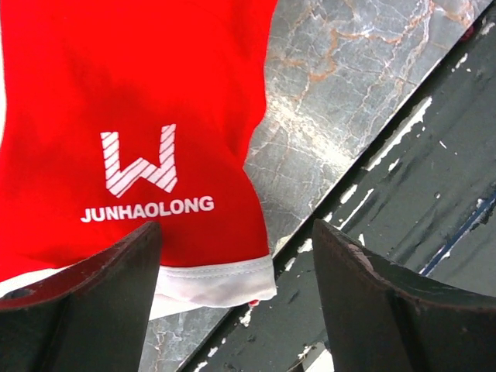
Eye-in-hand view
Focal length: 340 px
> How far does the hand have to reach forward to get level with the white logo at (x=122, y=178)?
Close to 2.1 cm.
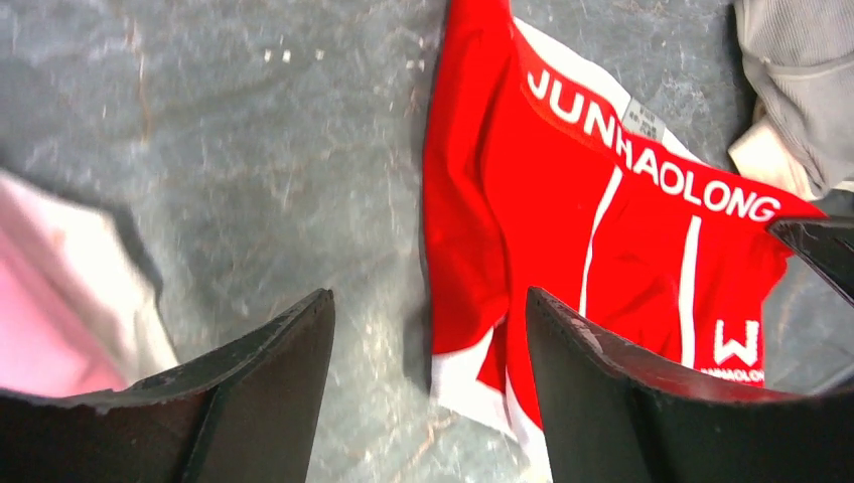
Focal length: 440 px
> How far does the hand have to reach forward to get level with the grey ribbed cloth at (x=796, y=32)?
Close to 21.4 cm.
